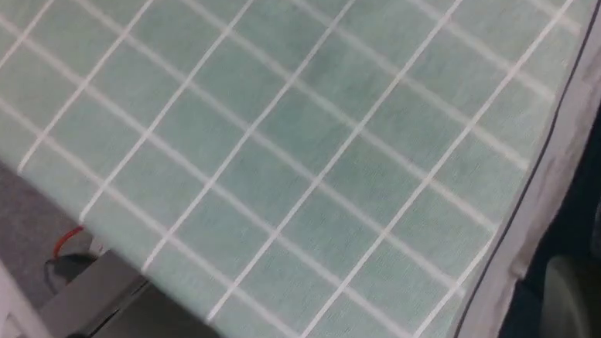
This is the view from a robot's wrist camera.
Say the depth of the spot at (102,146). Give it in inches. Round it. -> Somewhere near 16 inches.
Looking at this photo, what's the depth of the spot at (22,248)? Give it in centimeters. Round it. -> Approximately 121 centimeters.
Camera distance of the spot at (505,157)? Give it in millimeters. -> Approximately 380 millimeters.
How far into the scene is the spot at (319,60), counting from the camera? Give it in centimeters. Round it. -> 40 centimeters, roughly.
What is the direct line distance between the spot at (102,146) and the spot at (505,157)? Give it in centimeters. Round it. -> Straight line: 23 centimeters.
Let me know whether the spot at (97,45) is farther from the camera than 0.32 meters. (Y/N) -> Y
